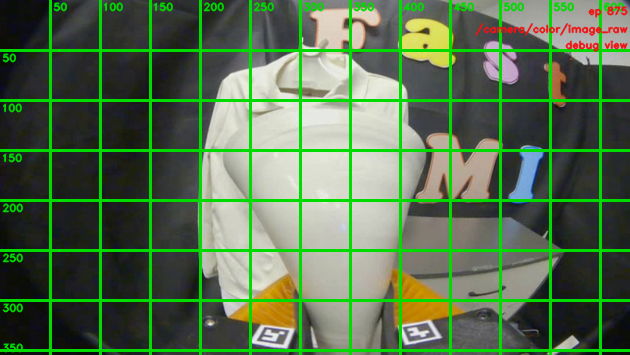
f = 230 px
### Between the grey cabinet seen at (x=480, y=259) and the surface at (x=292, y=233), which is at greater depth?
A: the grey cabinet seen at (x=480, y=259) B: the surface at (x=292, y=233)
A: the grey cabinet seen at (x=480, y=259)

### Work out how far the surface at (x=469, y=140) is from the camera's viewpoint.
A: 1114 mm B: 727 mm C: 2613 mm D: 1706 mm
B: 727 mm

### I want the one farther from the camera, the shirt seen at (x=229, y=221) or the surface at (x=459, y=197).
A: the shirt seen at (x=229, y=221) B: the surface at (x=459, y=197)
B: the surface at (x=459, y=197)

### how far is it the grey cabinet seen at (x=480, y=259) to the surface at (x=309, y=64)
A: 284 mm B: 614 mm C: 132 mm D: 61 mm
B: 614 mm

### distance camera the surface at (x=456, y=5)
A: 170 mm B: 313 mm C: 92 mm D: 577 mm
D: 577 mm

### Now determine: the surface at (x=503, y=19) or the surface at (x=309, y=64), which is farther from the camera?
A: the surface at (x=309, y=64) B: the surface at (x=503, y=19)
B: the surface at (x=503, y=19)

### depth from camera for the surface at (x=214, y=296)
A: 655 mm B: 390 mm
A: 655 mm

